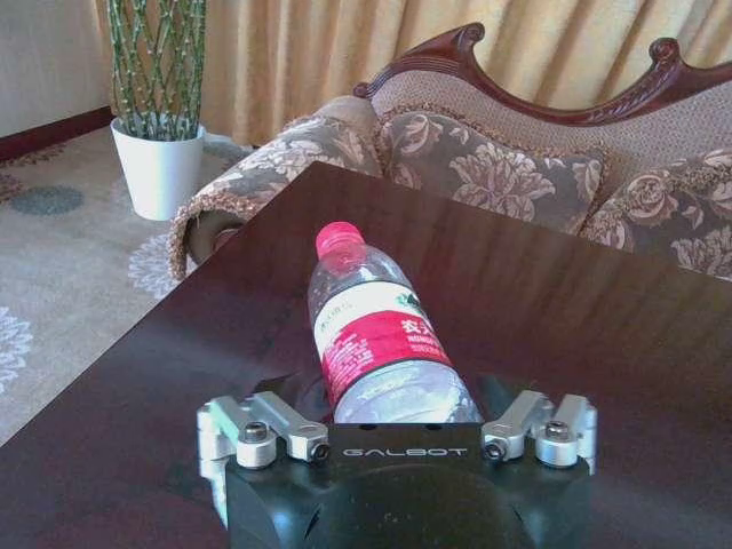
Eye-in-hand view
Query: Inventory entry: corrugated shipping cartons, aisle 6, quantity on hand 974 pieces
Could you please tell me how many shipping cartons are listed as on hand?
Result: 974 pieces
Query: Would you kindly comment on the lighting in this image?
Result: Soft indoor light, fairly even
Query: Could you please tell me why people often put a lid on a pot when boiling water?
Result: A lid traps heat, so the water boils sooner.
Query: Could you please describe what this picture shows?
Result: A robotic gripper is positioned at a clear plastic bottle with a red cap and a red and white label on a dark table, with a floral sofa and a potted plant behind it.
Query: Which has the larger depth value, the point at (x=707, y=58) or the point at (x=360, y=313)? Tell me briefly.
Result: The point at (x=707, y=58) sits farther back.
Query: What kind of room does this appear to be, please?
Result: It looks like a living room or lounge with a carpeted floor and curtains.
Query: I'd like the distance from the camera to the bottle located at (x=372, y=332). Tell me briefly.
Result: Maybe 21.1 cm.
